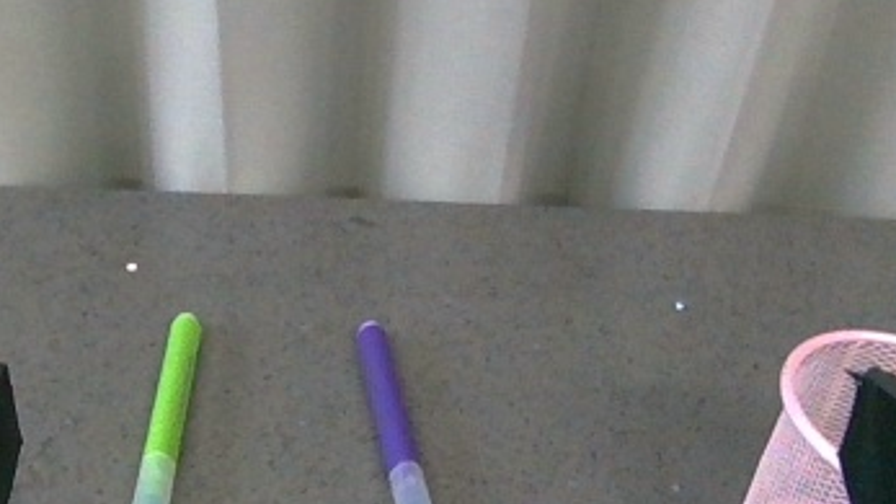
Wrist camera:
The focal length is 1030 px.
> Find the purple pen. Give the pixel, then the depth in m.
x=396, y=435, 0.47 meters
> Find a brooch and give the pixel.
Brooch not found
